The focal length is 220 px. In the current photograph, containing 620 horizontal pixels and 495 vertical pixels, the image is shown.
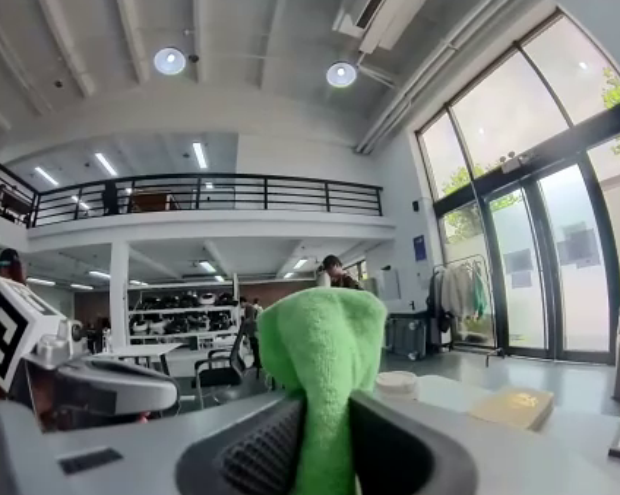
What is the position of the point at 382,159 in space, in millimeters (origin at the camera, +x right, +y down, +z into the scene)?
(1720, -2177, 5110)

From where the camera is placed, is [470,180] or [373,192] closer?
[470,180]

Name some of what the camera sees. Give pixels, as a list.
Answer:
- green cloth [318,349]

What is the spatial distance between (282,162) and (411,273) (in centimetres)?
361.2

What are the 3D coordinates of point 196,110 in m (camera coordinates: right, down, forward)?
(-2.539, -3.120, 4.402)

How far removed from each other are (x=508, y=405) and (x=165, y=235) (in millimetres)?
4338

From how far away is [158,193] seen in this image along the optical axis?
3957 mm

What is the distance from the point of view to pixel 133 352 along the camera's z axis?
1866 mm

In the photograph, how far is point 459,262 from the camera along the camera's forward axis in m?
2.976

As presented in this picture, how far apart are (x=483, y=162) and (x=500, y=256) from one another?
5.009 ft

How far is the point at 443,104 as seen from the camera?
351.8 cm

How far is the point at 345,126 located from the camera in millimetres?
5365

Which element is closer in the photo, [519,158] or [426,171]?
[519,158]

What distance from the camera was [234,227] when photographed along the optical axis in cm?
383.2

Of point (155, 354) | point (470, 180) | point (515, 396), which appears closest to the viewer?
point (515, 396)

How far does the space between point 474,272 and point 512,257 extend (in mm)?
627

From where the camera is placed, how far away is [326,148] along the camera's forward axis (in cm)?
526.9

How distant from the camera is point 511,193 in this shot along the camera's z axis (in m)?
2.426
